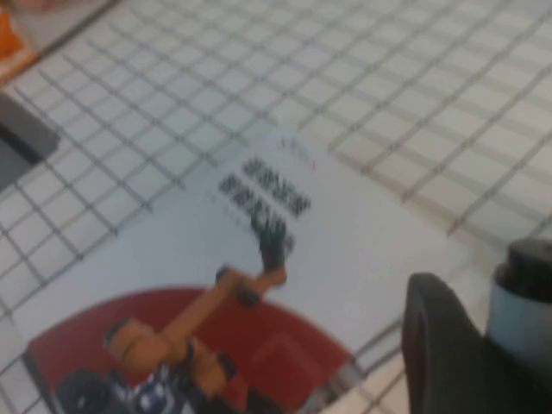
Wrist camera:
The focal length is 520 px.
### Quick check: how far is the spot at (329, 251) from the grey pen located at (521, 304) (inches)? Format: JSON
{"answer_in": 10.5}

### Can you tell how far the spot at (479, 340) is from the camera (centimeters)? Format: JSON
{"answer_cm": 8.6}

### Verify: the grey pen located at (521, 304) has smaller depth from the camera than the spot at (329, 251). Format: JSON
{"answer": true}

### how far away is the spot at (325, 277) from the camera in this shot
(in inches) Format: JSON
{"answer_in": 14.1}

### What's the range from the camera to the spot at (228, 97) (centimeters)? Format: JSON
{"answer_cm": 53.0}

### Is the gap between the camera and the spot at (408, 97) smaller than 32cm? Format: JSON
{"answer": false}

